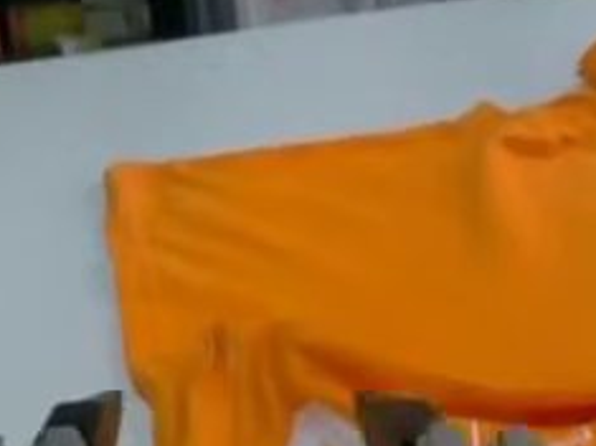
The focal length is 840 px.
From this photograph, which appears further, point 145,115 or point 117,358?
point 145,115

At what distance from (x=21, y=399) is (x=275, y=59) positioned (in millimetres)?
396

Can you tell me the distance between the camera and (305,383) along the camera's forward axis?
0.327 meters

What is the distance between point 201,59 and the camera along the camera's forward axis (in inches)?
26.35

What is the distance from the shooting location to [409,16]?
2.403 ft

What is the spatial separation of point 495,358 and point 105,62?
1.488 feet

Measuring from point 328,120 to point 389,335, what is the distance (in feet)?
0.755

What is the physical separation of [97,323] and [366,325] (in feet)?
0.395

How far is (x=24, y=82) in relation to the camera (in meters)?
0.654

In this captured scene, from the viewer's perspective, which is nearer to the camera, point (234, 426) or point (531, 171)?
point (234, 426)

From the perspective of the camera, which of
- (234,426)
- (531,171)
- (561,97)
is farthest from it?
(561,97)

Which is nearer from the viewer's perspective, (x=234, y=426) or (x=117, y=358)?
(x=234, y=426)

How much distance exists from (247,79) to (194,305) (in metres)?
0.284

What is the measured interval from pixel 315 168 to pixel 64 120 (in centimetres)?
20.3

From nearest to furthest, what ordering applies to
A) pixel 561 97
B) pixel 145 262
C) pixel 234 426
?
pixel 234 426, pixel 145 262, pixel 561 97

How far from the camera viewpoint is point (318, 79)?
61.5cm

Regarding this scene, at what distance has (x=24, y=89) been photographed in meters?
0.637

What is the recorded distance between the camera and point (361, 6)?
1749 millimetres

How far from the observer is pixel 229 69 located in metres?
0.648

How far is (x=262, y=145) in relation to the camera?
525 mm

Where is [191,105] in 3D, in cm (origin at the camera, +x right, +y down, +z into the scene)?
(-7.7, -8.4, 59.1)

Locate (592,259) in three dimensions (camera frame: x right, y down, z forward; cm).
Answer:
(13.3, 1.7, 39.8)

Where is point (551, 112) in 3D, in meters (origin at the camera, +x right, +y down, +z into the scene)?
(0.154, -0.068, 0.530)
